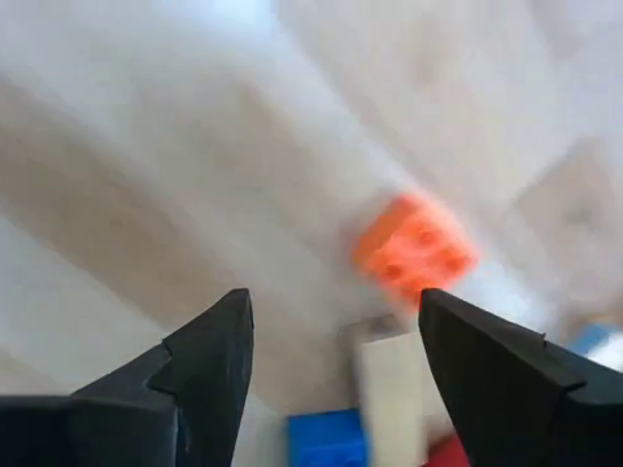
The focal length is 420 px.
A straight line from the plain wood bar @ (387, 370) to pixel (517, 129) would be 11 cm long.
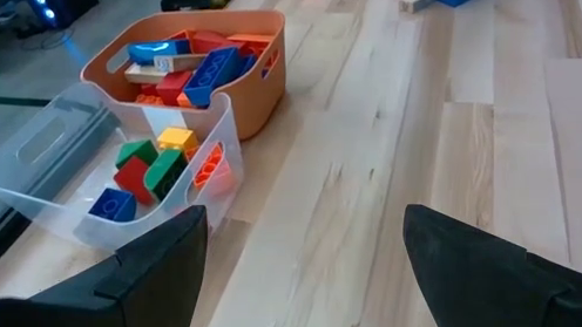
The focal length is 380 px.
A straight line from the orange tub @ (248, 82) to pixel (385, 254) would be 19 cm long.
